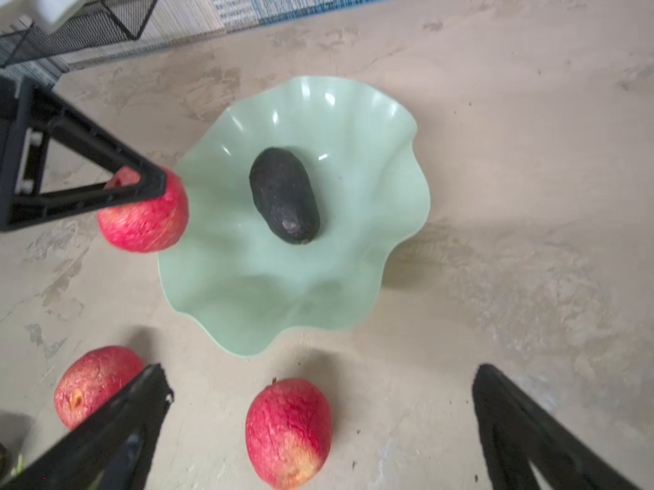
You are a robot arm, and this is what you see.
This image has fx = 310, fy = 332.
Prompt: Relative to the hand, does the red apple near (x=149, y=222) fall on the left or right? Reply in plain English.
Response: Left, as far as I can tell.

